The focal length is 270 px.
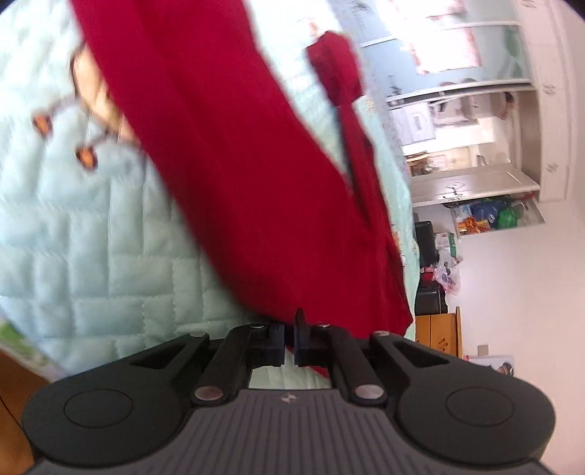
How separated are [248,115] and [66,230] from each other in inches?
4.77

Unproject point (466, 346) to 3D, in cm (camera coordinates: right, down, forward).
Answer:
(126.4, 70.0, 152.8)

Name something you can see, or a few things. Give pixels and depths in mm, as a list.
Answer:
- red garment (233,154): 139 mm

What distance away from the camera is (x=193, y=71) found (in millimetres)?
116

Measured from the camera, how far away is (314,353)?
9.0 cm

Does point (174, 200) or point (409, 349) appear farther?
point (174, 200)

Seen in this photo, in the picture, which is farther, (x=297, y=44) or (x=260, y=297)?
(x=297, y=44)

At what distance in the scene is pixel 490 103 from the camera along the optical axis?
184.1 cm

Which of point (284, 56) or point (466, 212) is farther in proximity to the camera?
point (466, 212)

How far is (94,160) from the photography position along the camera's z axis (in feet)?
0.251

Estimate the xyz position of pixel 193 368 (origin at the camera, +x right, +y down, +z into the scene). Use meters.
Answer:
(-0.028, 0.036, 0.073)

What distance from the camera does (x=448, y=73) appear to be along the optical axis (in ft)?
5.325

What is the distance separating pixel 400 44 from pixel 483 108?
1135mm

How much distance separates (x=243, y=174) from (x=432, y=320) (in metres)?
1.552

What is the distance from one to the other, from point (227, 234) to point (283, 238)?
0.158 feet

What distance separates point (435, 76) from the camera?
169.3 cm

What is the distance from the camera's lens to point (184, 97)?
110mm

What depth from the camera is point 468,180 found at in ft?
7.902
